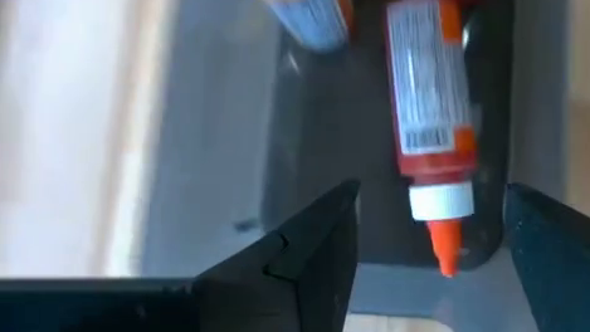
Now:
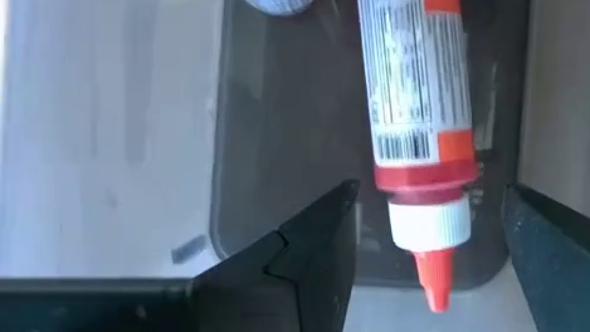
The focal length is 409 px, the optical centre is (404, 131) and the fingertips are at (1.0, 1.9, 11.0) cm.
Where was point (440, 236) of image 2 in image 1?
[450, 210]
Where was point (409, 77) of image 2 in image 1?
[430, 88]
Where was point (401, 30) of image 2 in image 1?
[423, 55]
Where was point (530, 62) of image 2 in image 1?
[518, 85]
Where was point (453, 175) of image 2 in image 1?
[460, 160]
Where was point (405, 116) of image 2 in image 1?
[427, 115]
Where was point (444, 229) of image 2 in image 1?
[454, 204]
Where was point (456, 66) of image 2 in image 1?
[464, 80]
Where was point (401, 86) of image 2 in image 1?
[424, 94]
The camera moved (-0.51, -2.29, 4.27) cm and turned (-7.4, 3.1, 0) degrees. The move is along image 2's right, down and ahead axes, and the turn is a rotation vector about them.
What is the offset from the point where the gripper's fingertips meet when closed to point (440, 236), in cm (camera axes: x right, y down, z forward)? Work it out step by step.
In image 1: (450, 210)
Lens distortion: small
Corrected for the turn = (450, 210) rotated by (7.4, -3.1, 0) degrees = (427, 156)
Disparity in y = 156 - 236 = -80 px
Pixels from centre = 156 - 131 = 25 px
Depth = (focal length * move down - pixels from centre * move ahead) / disparity = (409 * (-2.29) - 25 * 4.27) / (-80) = (-936.61 - 106.75) / (-80) = -1043.36 / (-80) = 13.0 cm
Right of the camera = (x - centre x) * depth / focal length = (440 - 404) * 13.0 / 409 = 1.1 cm
Down from the camera = (y - centre y) * depth / focal length = (236 - 131) * 13.0 / 409 = 3.3 cm
From the fingertips = (right, down, depth) - fingertips = (1.1, 3.3, 13.0) - (1.0, 1.9, 11.0) = (0.1, 1.4, 2.0) cm
Between the fingers? no
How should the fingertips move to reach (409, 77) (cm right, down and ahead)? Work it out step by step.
In image 1: (430, 88)
Lens distortion: small
Corrected for the turn = (430, 88) rotated by (7.4, -3.1, 0) degrees = (408, 34)
Disparity in y = 34 - 77 = -43 px
Pixels from centre = 34 - 131 = -97 px
Depth = (focal length * move down - pixels from centre * move ahead) / disparity = (409 * (-2.29) - (-97) * 4.27) / (-43) = (-936.61 - (-414.19)) / (-43) = -522.42 / (-43) = 12.1 cm
Right of the camera = (x - centre x) * depth / focal length = (409 - 404) * 12.1 / 409 = 0.1 cm
Down from the camera = (y - centre y) * depth / focal length = (77 - 131) * 12.1 / 409 = -1.6 cm
From the fingertips = (right, down, depth) - fingertips = (0.1, -1.6, 12.1) - (1.0, 1.9, 11.0) = (-0.9, -3.5, 1.1) cm
Between the fingers? no
